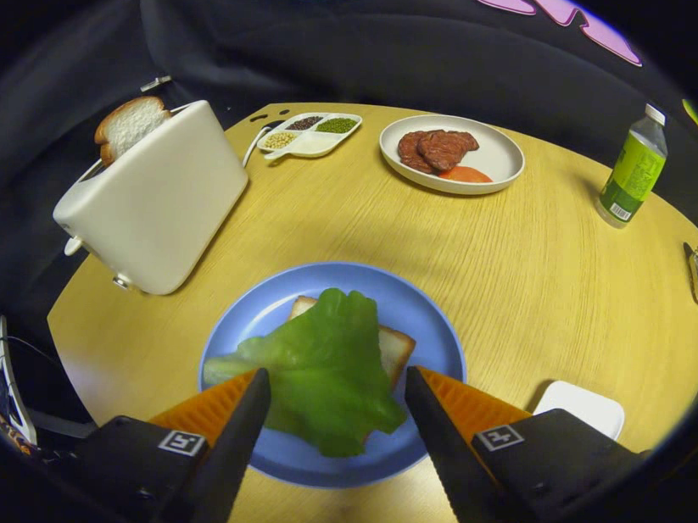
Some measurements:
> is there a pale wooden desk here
Yes.
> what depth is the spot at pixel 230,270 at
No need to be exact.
28 centimeters.
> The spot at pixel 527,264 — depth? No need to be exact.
23 centimeters.
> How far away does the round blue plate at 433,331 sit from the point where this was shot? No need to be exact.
19 centimeters.
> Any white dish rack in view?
No.
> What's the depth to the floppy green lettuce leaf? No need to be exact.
15 centimeters.
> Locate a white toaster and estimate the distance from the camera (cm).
159,201, 21 centimeters
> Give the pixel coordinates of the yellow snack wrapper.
No yellow snack wrapper in view.
